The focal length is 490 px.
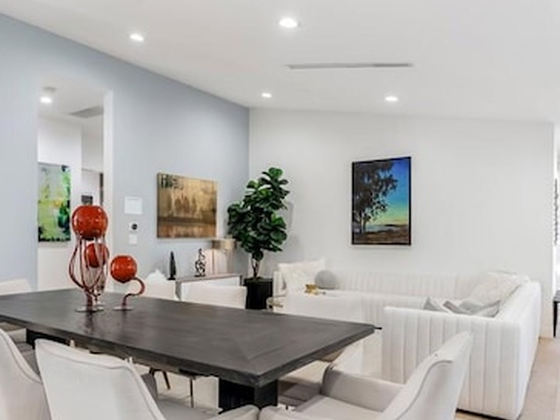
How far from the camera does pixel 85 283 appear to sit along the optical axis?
2630mm

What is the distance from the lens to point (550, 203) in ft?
20.2

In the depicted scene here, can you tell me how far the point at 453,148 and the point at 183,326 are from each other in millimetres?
5232

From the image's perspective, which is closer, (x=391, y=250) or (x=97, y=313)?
(x=97, y=313)

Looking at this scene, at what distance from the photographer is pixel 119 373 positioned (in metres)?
1.30

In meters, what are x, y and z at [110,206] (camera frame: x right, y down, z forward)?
(-1.93, -0.04, 5.40)

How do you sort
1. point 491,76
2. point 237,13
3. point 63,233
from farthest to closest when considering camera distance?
point 63,233, point 491,76, point 237,13

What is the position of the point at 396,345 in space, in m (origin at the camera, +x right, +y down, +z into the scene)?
(0.81, 0.97, 3.60)

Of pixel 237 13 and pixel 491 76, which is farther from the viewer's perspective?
pixel 491 76

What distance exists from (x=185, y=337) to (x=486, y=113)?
5111 millimetres

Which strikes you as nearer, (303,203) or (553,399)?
(553,399)

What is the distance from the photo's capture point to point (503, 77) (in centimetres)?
458

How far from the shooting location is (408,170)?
6.82 m

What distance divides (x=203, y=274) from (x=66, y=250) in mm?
2017

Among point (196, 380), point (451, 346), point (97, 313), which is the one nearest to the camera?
point (451, 346)

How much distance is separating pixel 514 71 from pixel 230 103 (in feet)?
13.3

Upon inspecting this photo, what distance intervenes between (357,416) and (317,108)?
18.3 ft

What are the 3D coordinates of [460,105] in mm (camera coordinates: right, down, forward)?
(1940, -1129, 5851)

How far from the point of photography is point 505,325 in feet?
10.7

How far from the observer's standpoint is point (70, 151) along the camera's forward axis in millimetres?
6976

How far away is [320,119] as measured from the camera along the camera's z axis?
7378 millimetres

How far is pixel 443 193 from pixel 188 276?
11.4ft

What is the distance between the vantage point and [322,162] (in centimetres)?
737
